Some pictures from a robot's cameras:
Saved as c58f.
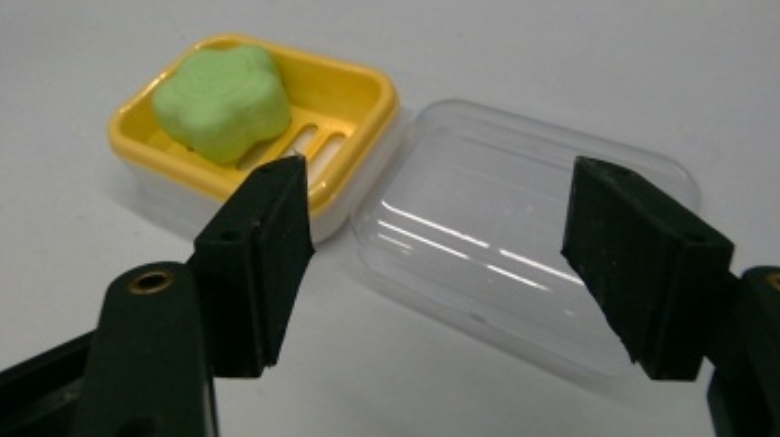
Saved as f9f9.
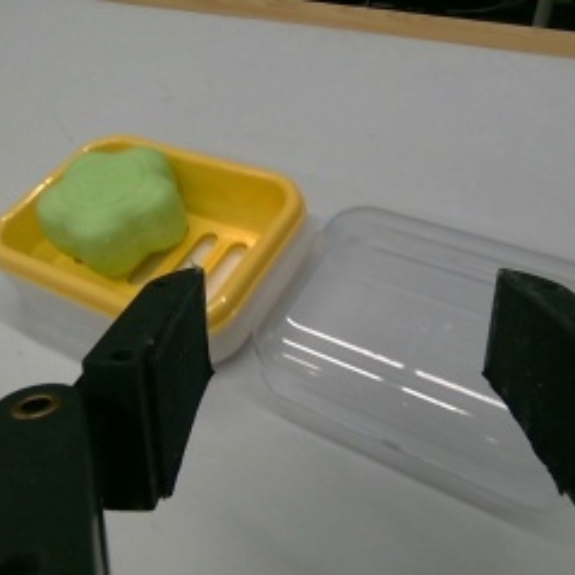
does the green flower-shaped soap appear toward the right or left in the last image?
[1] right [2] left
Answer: 2
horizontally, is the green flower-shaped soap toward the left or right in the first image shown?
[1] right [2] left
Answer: 2
